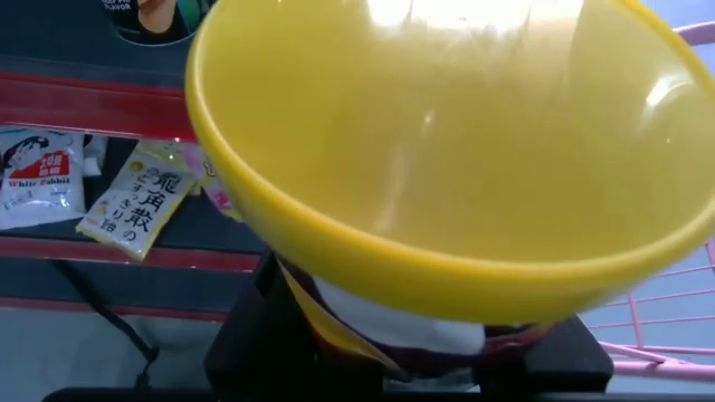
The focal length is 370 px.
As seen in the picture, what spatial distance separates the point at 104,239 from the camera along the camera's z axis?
59.2 cm

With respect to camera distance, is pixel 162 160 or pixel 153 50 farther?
pixel 162 160

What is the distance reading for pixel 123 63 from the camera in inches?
9.78

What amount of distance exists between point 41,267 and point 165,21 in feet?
3.460

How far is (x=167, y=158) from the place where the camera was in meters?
0.658

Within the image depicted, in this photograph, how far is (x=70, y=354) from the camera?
0.956 m

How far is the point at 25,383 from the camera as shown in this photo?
36.72 inches

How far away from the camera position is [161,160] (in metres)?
0.655

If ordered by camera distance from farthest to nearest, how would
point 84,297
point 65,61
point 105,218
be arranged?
point 84,297, point 105,218, point 65,61

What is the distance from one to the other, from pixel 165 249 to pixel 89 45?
426mm

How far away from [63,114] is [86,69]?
4.0 centimetres

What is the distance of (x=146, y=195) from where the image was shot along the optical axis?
625 millimetres

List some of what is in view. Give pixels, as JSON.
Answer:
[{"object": "yellow plastic lid", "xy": [448, 168]}]

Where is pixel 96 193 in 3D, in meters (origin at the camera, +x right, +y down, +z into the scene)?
(-0.443, -0.018, 0.637)

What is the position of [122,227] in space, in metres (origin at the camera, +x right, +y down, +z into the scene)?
(-0.375, 0.038, 0.601)

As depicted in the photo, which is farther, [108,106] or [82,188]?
[82,188]

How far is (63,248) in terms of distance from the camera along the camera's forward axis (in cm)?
61.6

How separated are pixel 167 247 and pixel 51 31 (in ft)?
1.375
